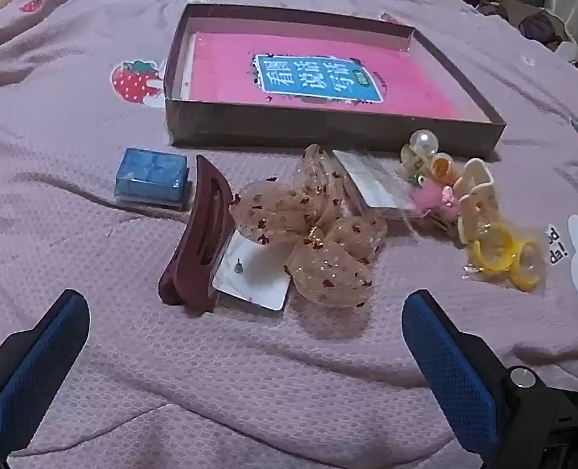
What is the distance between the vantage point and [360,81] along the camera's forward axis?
1.231ft

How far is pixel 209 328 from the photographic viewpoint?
193 millimetres

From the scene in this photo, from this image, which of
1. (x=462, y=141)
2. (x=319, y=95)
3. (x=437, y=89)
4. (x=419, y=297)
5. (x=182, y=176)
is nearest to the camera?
(x=419, y=297)

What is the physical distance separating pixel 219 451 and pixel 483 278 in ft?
0.673

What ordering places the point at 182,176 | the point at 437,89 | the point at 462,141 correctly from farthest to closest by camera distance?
the point at 437,89 > the point at 462,141 > the point at 182,176

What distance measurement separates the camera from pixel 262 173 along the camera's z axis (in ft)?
0.881

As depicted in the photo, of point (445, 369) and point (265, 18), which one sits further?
point (265, 18)

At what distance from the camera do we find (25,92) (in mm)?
284

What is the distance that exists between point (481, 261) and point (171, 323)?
0.208 metres

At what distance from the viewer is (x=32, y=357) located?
70 millimetres

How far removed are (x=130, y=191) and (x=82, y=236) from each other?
42mm

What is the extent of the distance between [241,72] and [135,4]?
0.732 ft

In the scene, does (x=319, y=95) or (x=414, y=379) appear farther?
(x=319, y=95)

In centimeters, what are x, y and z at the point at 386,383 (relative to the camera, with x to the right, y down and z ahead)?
(5.4, 8.1, 19.2)

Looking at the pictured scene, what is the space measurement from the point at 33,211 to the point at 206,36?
29.9cm

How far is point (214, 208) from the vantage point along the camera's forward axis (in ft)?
0.742

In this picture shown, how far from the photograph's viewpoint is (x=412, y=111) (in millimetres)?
361

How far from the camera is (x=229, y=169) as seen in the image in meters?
0.265

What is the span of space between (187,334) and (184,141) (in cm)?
15.1

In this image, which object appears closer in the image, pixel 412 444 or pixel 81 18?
pixel 412 444

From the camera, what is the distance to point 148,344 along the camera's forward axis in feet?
0.592

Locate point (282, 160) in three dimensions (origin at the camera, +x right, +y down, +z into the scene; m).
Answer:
(-0.005, -0.055, 0.280)

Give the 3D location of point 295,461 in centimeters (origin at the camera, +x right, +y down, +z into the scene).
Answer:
(0.7, 11.4, 16.7)
